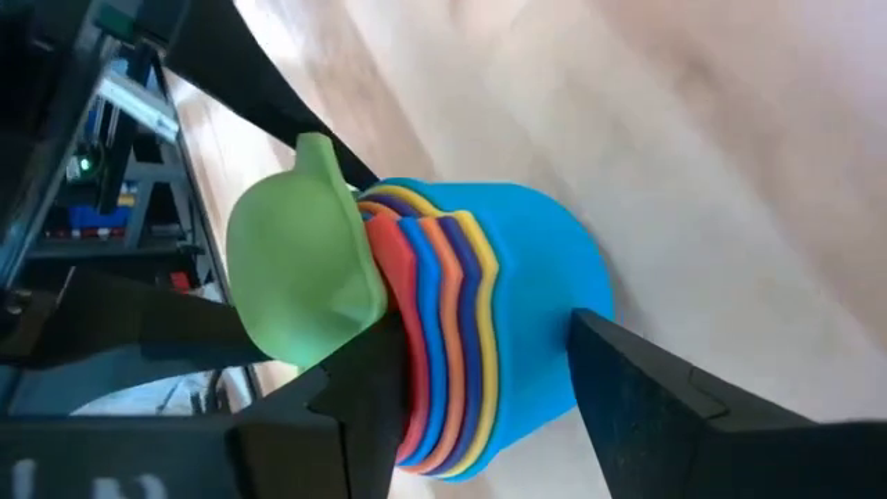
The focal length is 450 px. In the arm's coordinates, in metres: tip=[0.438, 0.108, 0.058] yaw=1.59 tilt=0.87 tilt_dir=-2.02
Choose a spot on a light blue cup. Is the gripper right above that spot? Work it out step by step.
Light blue cup: at (539, 264)
Spot straight below the gripper: (493, 331)
Error right in the picture ~ 0.006 m
Error up in the picture ~ 0.016 m
Picture right, in the arm's axes = (cos(yaw), sin(yaw)) = (cos(1.59), sin(1.59)) = (-0.019, 1.000)
Picture up, in the arm's axes = (-sin(yaw), cos(yaw)) = (-1.000, -0.019)
Move = error right * picture right + error up * picture up = 0.006 * (-0.019, 1.000) + 0.016 * (-1.000, -0.019) = (-0.016, 0.006) m
Goal = tip + move = (0.438, 0.108) + (-0.016, 0.006) = (0.422, 0.114) m
Distance to move = sqrt((-0.016)**2 + 0.006**2) = 0.017 m
Lined up (within 0.02 m)? 0.017 < 0.02, so yes
